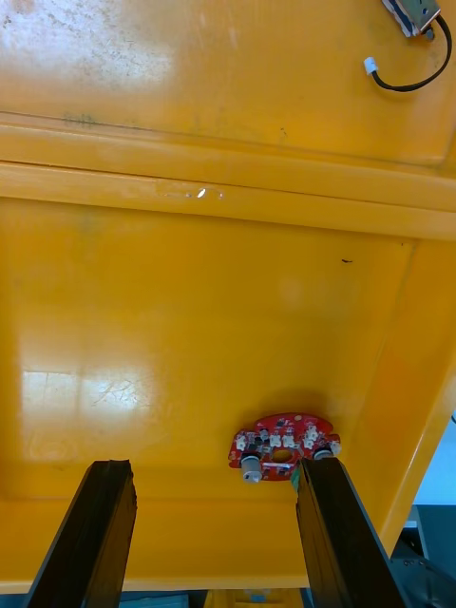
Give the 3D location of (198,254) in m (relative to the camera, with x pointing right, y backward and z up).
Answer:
(-0.014, -0.250, 0.027)

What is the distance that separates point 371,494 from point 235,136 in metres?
0.288

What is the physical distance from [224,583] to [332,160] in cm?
32.3

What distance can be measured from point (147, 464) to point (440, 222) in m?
0.285

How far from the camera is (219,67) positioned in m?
0.209

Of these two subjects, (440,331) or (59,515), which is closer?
(440,331)

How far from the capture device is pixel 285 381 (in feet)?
0.976

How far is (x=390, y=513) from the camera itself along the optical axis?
27.3cm

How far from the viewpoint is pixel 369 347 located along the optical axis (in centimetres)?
29.1

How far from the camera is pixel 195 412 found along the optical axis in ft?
0.994

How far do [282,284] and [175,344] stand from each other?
0.090 meters

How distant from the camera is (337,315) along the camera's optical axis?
278mm

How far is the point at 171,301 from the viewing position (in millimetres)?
263

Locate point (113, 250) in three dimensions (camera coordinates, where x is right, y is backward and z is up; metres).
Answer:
(-0.069, -0.244, 0.029)

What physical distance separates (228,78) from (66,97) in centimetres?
9.2

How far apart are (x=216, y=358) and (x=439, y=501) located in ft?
0.958

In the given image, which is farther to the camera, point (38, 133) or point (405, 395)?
point (405, 395)

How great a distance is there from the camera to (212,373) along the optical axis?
289mm

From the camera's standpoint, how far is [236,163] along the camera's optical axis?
169mm

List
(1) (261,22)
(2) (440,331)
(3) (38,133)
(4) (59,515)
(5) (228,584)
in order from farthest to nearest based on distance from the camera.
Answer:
(4) (59,515), (5) (228,584), (2) (440,331), (1) (261,22), (3) (38,133)

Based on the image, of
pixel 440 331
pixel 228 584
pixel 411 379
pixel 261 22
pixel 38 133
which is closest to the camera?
pixel 38 133

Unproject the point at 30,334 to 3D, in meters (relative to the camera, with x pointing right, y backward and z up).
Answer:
(-0.134, -0.264, -0.028)

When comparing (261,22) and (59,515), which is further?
(59,515)
